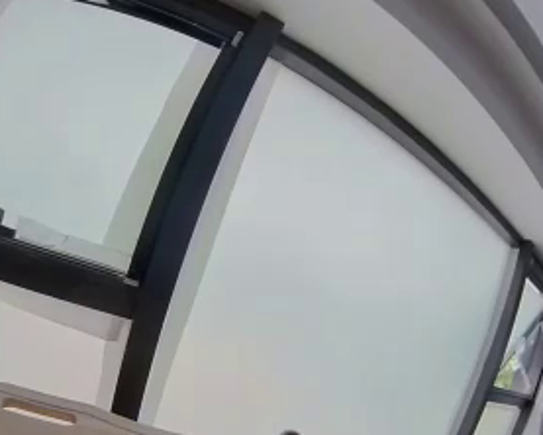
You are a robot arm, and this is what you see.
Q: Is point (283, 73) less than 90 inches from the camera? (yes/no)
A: yes
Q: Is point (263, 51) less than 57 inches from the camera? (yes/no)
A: yes
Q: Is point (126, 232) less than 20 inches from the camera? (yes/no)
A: no
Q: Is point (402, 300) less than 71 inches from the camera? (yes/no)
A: yes
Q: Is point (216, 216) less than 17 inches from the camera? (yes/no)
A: no
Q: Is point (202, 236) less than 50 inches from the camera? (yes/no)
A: yes
